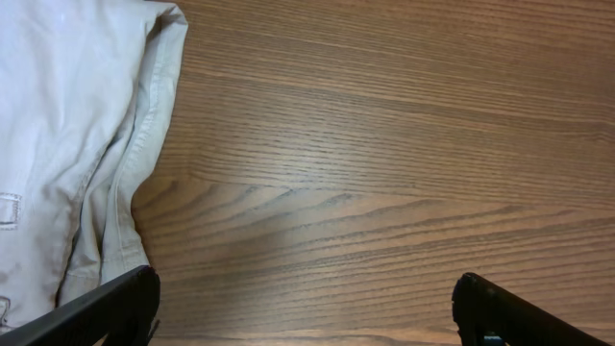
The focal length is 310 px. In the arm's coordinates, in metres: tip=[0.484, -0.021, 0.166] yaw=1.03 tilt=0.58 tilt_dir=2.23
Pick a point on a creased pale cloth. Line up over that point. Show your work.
Creased pale cloth: pixel (90, 51)
Spot straight below the gripper: (258, 230)
Gap right in the image ≈ -0.112 m
Gap up in the image ≈ 0.117 m
Image right, in the arm's axes = (cos(yaw), sin(yaw)) = (cos(1.03), sin(1.03)) = (0.515, 0.857)
Image up, in the arm's axes = (-sin(yaw), cos(yaw)) = (-0.857, 0.515)
Move = gap right × image right + gap up × image up = -0.112 × (0.515, 0.857) + 0.117 × (-0.857, 0.515) = (-0.158, -0.036) m
Goal = tip + move = (0.484, -0.021) + (-0.158, -0.036) = (0.326, -0.057) m
Length of the move = √((-0.158)² + (-0.036)²) = 0.162 m
Lined up to begin with (within 0.02 m)? 0.162 ≥ 0.02, so no
